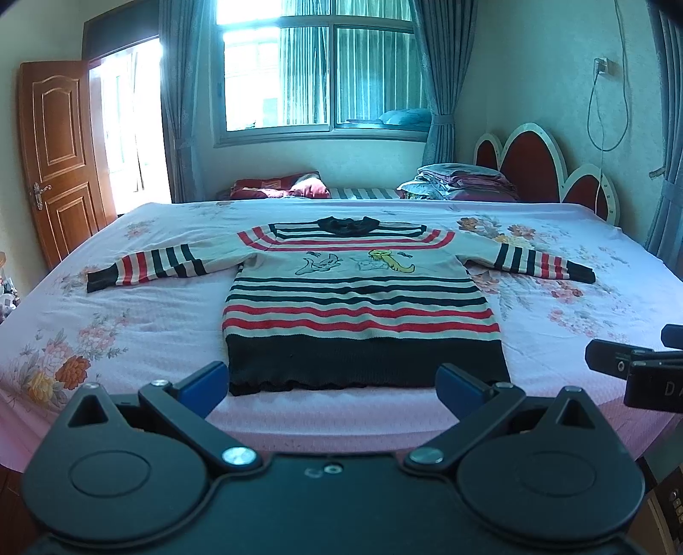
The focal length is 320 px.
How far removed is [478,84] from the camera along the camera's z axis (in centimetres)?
192.4

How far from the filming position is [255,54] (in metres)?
1.891

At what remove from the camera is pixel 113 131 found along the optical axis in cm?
316.3

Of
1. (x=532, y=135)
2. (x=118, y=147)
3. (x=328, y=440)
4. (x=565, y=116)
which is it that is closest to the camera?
(x=328, y=440)

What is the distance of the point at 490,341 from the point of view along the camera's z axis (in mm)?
418

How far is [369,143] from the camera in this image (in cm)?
222.5

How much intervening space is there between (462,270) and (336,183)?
6.271 feet

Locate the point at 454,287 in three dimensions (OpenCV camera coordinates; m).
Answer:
(0.216, -0.003, 0.546)

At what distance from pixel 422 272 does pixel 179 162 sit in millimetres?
2115

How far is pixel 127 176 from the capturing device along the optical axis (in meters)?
3.361

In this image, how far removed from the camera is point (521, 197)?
1705mm

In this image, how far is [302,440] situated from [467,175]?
1.573m

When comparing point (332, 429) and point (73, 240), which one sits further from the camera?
point (73, 240)

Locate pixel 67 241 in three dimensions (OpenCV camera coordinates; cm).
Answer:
(-206.5, -37.2, 179.4)

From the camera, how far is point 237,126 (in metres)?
2.189

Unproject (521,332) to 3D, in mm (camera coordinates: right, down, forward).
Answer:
(295, 68, 439)

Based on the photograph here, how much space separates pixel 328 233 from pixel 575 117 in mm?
1570

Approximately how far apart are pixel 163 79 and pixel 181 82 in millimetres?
163

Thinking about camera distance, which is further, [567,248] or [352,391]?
[567,248]

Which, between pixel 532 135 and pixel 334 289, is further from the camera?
pixel 532 135

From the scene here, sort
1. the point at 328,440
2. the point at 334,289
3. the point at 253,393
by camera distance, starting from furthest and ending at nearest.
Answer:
the point at 334,289 > the point at 253,393 > the point at 328,440

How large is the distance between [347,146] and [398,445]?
2290mm

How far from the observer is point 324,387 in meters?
0.360
